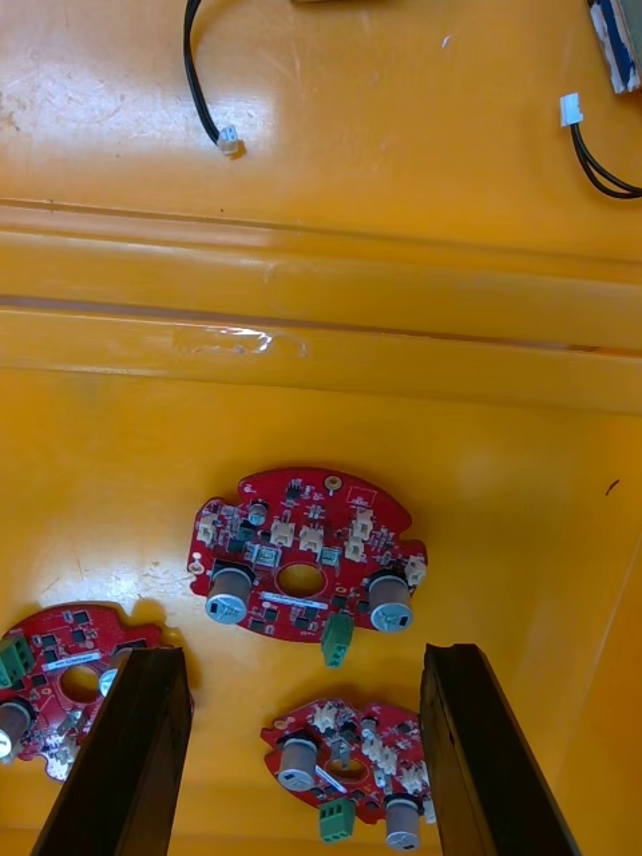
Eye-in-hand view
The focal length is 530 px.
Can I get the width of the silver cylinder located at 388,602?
1.5 cm
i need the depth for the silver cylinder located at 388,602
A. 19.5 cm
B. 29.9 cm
A.
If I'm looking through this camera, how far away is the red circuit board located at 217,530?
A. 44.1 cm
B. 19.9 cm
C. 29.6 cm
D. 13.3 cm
B.
